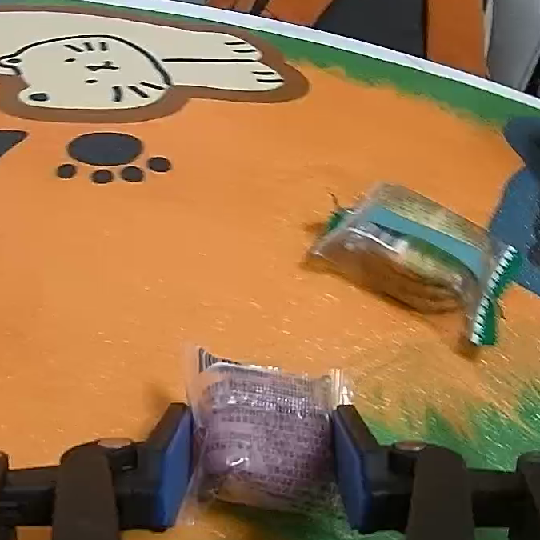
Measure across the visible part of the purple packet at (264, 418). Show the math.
Actual span ≈ 3.6 cm
Opposite edges: (252, 507), (272, 366)
Apparent span = √((272 − 252)² + (507 − 366)²) = 142 px
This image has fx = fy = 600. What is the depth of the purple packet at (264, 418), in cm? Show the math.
Depth = focal length × actual span / apparent span = 600 × 3.6 / 142 = 15.2 cm
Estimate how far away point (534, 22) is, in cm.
61.8
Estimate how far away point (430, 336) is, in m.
0.216
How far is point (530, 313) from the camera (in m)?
0.234
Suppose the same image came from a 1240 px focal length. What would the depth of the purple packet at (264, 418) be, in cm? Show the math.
Depth = focal length × actual span / apparent span = 1240 × 3.6 / 142 = 31.4 cm
